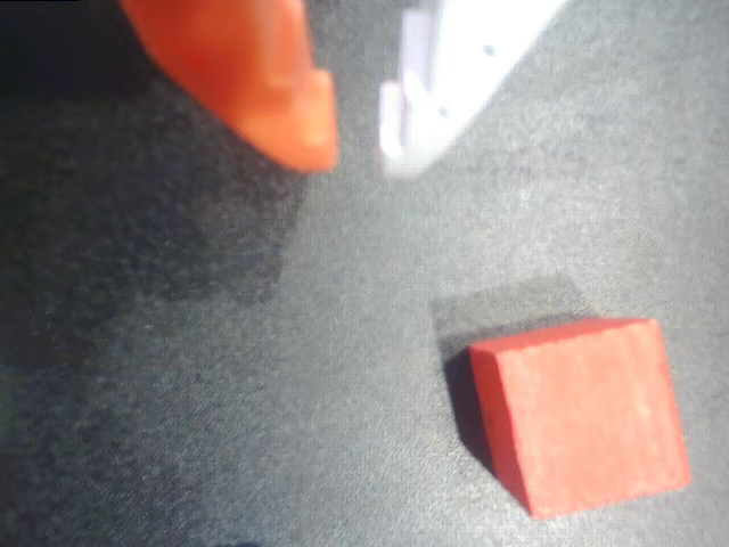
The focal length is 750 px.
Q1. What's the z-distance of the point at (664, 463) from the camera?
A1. 83 millimeters

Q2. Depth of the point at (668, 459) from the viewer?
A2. 83 millimeters

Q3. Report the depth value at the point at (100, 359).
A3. 94 millimeters

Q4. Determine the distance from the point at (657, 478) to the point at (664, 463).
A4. 2 millimeters

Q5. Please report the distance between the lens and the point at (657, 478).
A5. 83 millimeters

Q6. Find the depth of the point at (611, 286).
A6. 99 millimeters

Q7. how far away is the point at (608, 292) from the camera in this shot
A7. 98 millimeters

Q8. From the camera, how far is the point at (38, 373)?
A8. 93 millimeters

